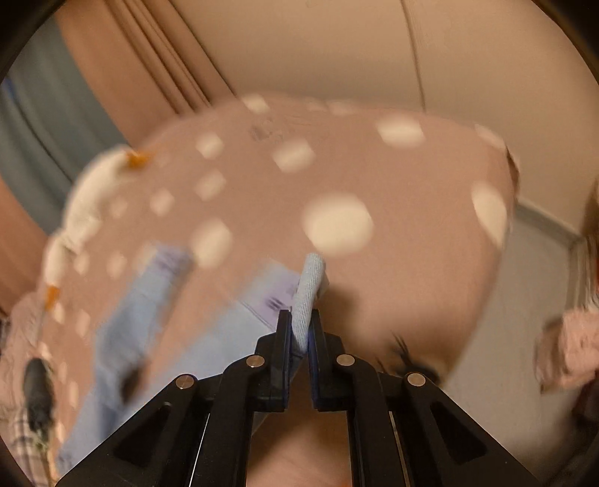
Which is the more distant of the surface at (446, 272) and the surface at (143, 205)? Reply in plain English.
Of the pair the surface at (446, 272) and the surface at (143, 205), the one farther out is the surface at (143, 205).
Which is the more distant of the surface at (437, 280) and the surface at (342, 122)? Reply in plain English.
Of the pair the surface at (437, 280) and the surface at (342, 122), the one farther out is the surface at (342, 122).
Which is the more distant of the surface at (182, 209) and the surface at (329, 272)? Reply in plain English.
Of the pair the surface at (182, 209) and the surface at (329, 272), the one farther out is the surface at (182, 209).
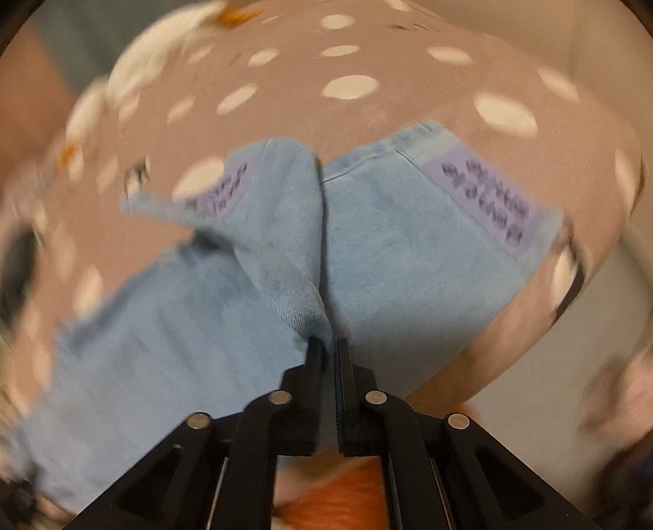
Which is the more distant of the surface at (506, 208) and the surface at (418, 68)? Reply in plain English.
Of the pair the surface at (506, 208) and the surface at (418, 68), the one farther out is the surface at (418, 68).
Which is the more distant of the surface at (534, 325) and the surface at (144, 152)? Reply in plain English.
Of the pair the surface at (534, 325) and the surface at (144, 152), the one farther out is the surface at (144, 152).
